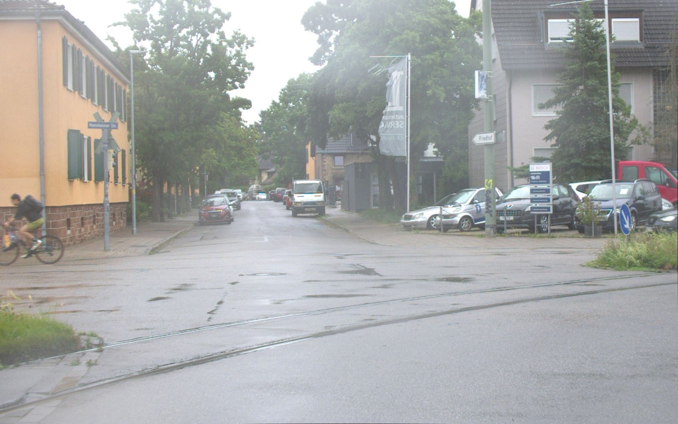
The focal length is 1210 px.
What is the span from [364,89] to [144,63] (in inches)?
432

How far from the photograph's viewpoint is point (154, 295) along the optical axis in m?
18.0

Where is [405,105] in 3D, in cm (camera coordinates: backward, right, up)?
(-4896, 277, 412)

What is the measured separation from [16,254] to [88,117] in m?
10.1

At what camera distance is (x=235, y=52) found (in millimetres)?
58458

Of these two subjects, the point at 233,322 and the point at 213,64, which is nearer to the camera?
the point at 233,322

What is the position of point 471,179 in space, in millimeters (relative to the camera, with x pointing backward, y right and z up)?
(-67983, 7587, 1592)

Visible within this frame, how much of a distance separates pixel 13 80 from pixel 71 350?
2415 centimetres

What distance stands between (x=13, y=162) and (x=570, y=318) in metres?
23.5

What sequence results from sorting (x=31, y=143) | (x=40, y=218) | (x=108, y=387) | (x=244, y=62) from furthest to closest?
(x=244, y=62), (x=31, y=143), (x=40, y=218), (x=108, y=387)

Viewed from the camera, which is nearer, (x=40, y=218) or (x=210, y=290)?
(x=210, y=290)

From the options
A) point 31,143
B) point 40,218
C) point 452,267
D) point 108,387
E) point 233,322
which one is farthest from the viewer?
point 31,143

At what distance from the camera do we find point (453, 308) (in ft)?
50.0

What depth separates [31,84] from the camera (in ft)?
113

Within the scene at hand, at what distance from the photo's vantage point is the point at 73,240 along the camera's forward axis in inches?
1386

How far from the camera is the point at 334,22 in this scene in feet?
196

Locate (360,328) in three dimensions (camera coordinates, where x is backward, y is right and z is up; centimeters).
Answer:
(-1356, 26, -134)

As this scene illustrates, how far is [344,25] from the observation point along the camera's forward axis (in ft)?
189

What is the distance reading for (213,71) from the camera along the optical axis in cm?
6061

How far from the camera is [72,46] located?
115 feet

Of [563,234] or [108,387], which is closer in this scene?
[108,387]

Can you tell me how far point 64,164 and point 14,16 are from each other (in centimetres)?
435

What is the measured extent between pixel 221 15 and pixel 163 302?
139ft
